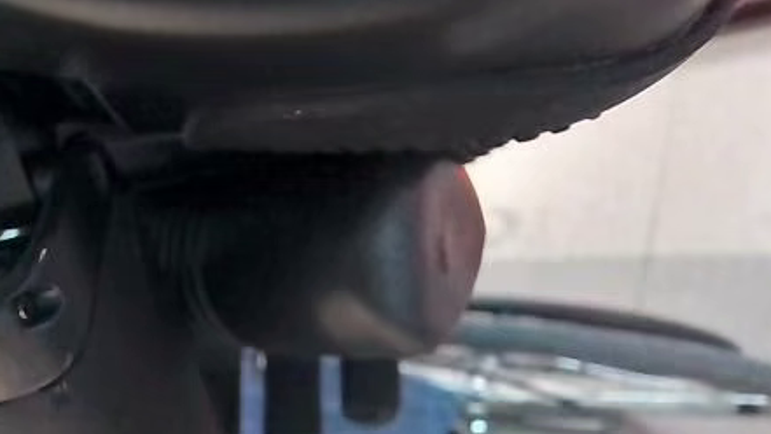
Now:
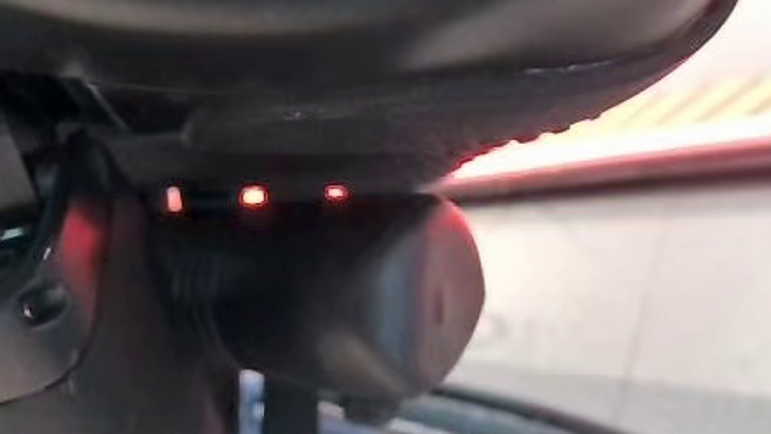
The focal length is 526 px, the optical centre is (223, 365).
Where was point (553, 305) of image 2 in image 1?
[564, 187]
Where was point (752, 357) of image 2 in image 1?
out of view
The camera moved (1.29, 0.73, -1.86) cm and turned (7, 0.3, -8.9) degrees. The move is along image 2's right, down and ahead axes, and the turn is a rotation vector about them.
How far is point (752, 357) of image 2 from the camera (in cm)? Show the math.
In image 1: out of view, so can't triangulate
Estimated depth ≈ 61.6 cm
